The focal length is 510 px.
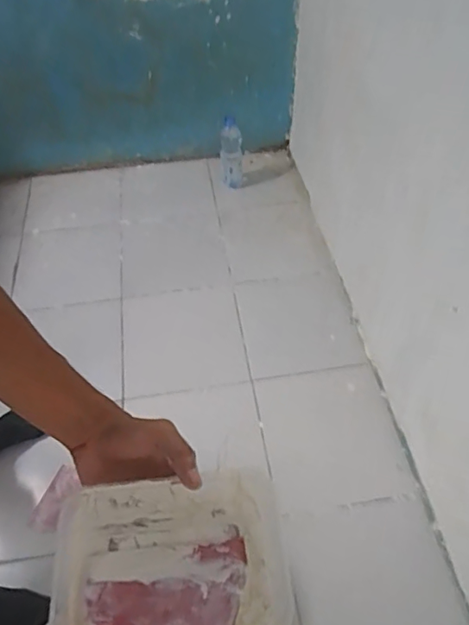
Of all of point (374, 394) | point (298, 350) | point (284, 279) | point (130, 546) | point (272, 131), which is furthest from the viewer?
point (272, 131)

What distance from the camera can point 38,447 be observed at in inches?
47.19

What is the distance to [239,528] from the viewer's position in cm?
46.2

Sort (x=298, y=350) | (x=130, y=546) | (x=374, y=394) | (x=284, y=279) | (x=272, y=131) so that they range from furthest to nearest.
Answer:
(x=272, y=131) > (x=284, y=279) > (x=298, y=350) > (x=374, y=394) > (x=130, y=546)

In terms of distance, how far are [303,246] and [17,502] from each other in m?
1.04

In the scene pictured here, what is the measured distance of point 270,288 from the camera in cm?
153.0

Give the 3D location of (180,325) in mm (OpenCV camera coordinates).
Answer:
(-155, 31, 1455)

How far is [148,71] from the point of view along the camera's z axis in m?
1.59

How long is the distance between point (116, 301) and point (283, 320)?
0.49 meters

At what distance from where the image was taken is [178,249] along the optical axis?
1662mm

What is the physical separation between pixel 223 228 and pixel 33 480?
3.120 feet

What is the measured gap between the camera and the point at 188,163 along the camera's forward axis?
6.186ft

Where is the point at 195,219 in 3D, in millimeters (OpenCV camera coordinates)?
(-135, -324, 1734)

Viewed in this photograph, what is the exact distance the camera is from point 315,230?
1.65 metres

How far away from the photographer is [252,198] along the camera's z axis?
1.76 m

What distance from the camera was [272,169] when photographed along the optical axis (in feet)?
6.54

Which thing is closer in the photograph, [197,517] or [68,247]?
[197,517]

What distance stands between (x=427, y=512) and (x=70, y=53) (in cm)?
159.1

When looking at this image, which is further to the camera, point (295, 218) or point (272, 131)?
point (272, 131)

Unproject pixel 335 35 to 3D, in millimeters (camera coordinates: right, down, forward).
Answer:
(300, -825, 1450)

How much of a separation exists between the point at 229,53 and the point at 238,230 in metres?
0.57

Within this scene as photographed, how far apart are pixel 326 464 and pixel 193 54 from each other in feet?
4.13
